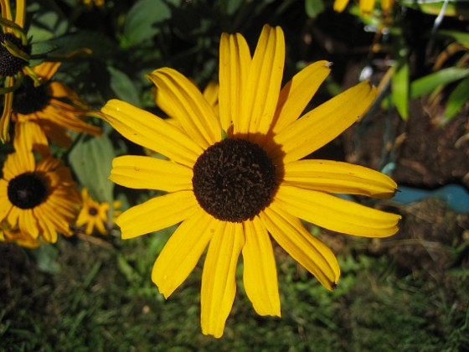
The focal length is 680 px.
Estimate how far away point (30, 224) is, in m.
0.22
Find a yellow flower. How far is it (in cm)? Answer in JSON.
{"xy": [244, 177], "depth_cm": 15.8}
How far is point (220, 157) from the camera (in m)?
0.16
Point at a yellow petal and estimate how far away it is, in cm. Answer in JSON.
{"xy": [336, 213], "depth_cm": 15.9}
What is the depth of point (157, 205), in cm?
17.1
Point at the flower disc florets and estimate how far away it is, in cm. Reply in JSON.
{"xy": [234, 180], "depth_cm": 15.8}
